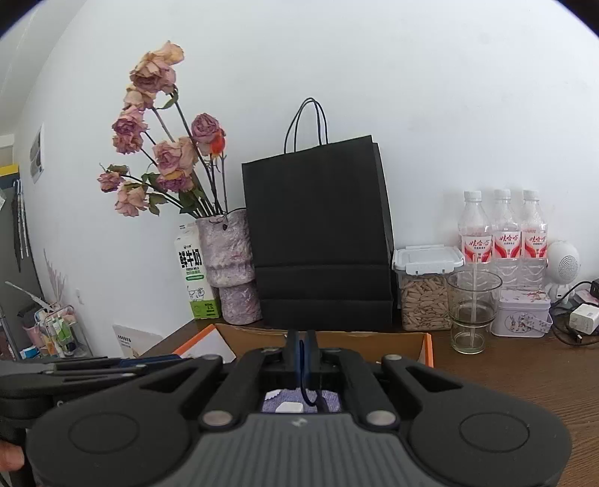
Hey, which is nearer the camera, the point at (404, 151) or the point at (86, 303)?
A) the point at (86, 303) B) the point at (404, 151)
B
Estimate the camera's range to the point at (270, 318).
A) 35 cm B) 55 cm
B
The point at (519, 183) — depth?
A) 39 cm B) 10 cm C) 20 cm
A
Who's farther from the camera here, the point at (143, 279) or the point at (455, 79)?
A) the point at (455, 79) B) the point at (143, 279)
B
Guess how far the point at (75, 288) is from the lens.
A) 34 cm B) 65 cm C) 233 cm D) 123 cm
D
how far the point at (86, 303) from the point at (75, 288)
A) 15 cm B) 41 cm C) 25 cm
A
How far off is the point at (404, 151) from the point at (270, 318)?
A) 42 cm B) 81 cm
A
